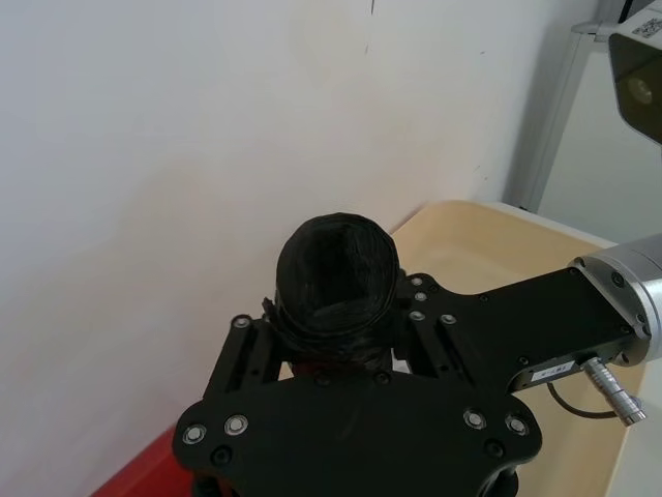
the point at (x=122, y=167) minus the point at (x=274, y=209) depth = -0.100 m
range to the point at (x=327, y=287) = 0.145 m
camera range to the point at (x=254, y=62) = 0.240 m
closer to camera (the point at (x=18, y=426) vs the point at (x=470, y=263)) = the point at (x=18, y=426)
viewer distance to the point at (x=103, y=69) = 0.181 m
